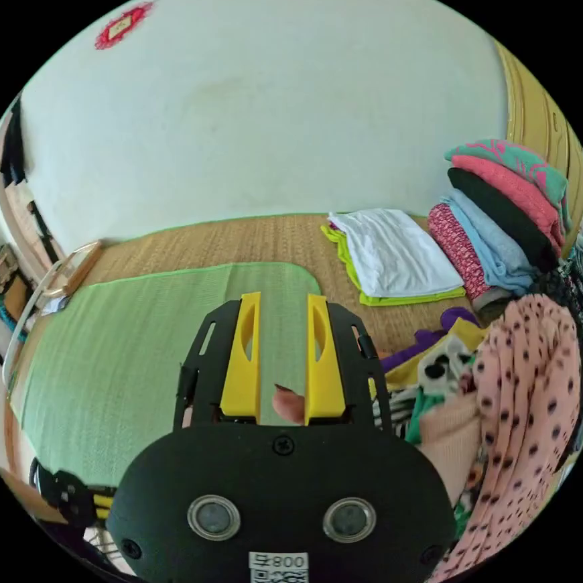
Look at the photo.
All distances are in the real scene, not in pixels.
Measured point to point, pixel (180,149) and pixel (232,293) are 511 millimetres apart.
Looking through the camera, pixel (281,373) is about 303 millimetres away.
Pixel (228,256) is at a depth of 508 millimetres.
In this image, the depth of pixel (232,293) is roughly 417 millimetres.
